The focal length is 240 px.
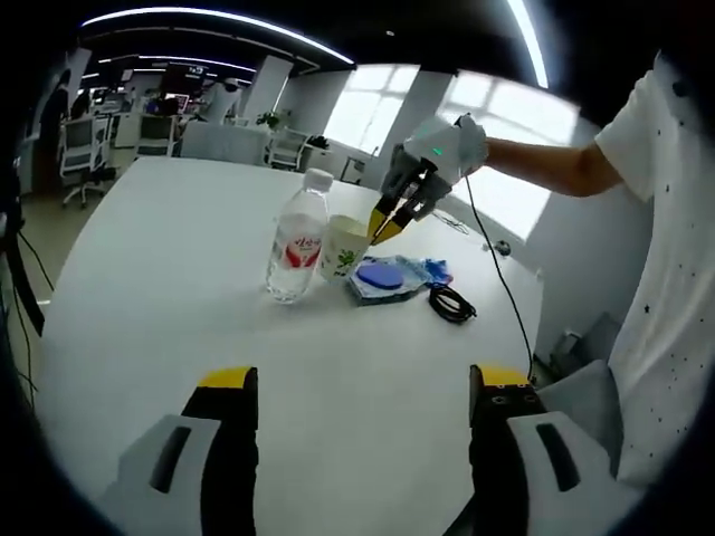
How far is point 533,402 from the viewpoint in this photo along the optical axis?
0.217 feet

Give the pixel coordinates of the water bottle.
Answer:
(297,245)

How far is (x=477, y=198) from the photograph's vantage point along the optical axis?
93.88 inches

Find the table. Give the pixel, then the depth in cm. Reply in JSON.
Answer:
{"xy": [167, 290], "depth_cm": 21.6}

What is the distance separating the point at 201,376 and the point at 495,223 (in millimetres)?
2658

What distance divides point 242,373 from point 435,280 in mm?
520

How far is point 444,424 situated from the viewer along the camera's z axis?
22.0 centimetres

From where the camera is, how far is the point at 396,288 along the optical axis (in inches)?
17.55

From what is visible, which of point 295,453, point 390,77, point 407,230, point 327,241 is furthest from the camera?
point 390,77

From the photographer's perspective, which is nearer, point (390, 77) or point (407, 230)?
point (407, 230)

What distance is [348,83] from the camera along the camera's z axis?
144.28 inches

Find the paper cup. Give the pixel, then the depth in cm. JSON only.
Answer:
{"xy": [340, 248], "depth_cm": 30.5}

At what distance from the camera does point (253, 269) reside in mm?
332

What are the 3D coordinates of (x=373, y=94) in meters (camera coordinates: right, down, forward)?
(0.174, -2.980, 3.283)

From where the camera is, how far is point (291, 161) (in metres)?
3.070

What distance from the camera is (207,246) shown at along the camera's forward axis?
324mm

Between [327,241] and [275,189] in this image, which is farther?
[275,189]

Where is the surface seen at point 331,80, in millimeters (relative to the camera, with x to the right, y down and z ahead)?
(-712, -4073, 3951)

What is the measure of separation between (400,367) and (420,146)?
0.264 meters

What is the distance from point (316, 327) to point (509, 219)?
8.325 feet
